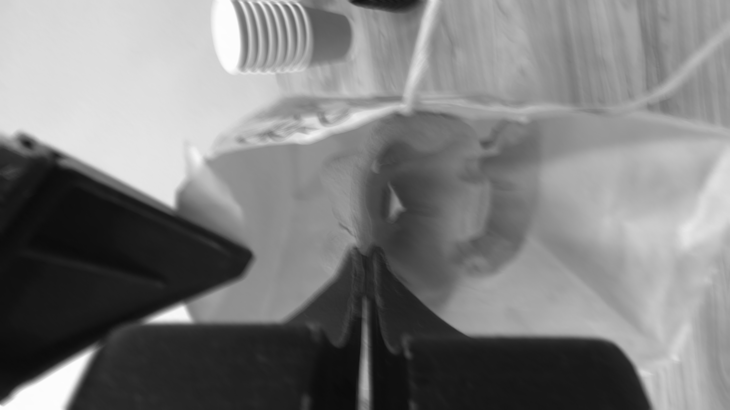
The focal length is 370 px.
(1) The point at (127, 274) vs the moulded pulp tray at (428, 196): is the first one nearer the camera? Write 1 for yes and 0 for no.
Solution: 1
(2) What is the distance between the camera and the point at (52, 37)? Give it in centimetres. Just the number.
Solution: 56.1
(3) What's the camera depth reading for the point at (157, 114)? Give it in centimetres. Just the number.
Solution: 64.3
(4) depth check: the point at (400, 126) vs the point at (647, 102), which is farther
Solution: point at (647, 102)
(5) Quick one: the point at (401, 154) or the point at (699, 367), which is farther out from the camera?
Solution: point at (699, 367)
